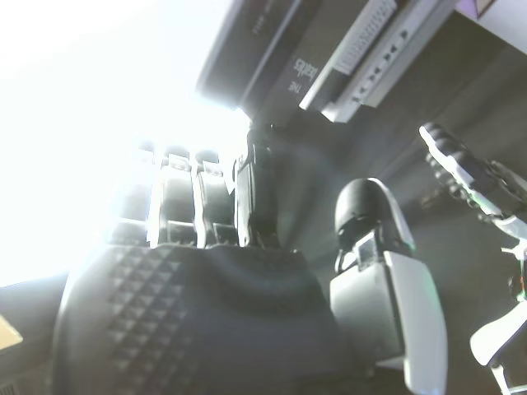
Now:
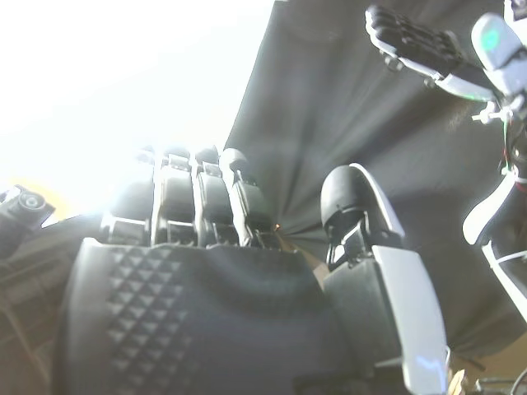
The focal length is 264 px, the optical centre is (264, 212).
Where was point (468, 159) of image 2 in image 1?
[469, 265]
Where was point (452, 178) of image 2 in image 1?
[452, 282]
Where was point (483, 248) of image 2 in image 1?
[493, 373]
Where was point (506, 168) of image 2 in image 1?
[525, 295]
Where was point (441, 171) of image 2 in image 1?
[441, 272]
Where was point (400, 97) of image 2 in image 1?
[407, 193]
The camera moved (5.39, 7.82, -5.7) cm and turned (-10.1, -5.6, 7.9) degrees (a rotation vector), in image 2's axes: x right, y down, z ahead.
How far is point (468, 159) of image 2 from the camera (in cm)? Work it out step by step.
Same point in image 1: (469, 265)
Lens distortion: too large to triangulate
Depth by eye ≈ 60.3 cm
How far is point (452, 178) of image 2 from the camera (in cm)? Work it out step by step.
Same point in image 1: (452, 282)
Lens distortion: too large to triangulate
Depth by eye ≈ 63.7 cm
